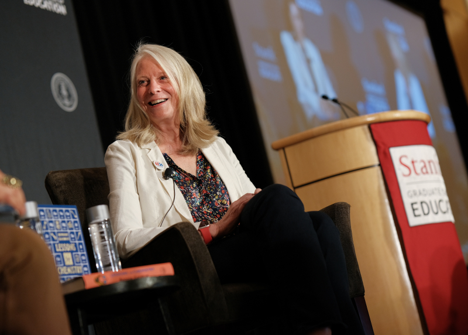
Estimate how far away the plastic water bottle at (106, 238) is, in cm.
586.4
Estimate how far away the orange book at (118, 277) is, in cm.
566.8
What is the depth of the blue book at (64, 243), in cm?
580.1
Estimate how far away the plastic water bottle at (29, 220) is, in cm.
570.9
